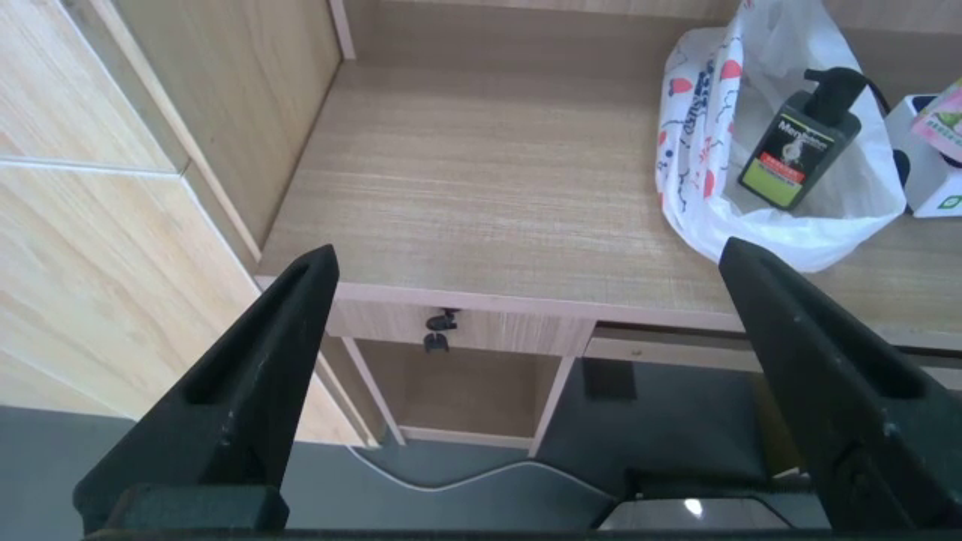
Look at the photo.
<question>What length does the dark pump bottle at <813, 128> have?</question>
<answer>5.0 inches.</answer>
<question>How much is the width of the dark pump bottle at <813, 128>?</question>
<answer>2.4 inches.</answer>
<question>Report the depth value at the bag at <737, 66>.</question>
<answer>17.8 inches.</answer>
